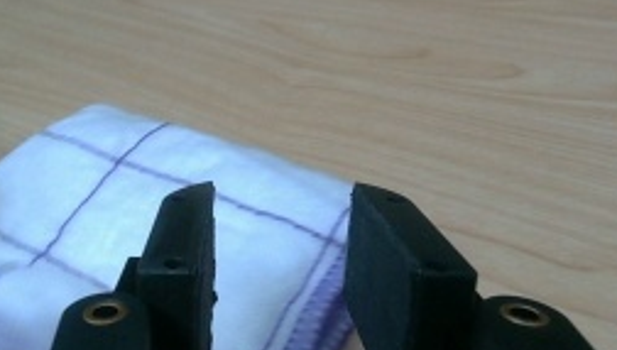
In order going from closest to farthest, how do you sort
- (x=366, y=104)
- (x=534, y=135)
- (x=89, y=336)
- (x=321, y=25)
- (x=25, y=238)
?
(x=89, y=336) → (x=25, y=238) → (x=534, y=135) → (x=366, y=104) → (x=321, y=25)

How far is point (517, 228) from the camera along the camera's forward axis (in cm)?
18.7

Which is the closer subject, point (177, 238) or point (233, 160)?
point (177, 238)

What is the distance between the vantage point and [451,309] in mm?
76

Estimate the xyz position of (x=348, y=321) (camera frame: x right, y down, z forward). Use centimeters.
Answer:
(1.1, 4.3, 15.6)

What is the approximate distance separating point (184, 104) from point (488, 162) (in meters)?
0.140

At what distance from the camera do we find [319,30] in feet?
0.966

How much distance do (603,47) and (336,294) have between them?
7.21 inches

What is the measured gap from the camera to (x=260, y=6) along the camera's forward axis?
0.324 meters

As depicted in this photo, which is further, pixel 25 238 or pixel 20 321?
pixel 25 238

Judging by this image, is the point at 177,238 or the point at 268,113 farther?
the point at 268,113

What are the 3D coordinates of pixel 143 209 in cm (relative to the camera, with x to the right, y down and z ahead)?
(-5.5, 1.1, 17.2)

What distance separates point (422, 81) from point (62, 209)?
0.164 m

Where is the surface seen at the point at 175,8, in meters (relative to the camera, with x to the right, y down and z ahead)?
(-0.086, -0.107, 0.338)

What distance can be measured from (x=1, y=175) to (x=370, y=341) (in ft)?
0.525

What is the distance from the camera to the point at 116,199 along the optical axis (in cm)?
17.6

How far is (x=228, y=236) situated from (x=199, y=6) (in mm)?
219

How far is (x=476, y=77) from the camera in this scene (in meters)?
0.249

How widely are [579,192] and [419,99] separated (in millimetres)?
75

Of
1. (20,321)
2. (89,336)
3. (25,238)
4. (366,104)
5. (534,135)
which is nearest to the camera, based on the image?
(89,336)

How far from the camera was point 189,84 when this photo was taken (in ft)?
0.892

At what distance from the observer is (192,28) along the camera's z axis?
1.037 feet

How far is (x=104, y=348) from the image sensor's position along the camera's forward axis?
59 millimetres
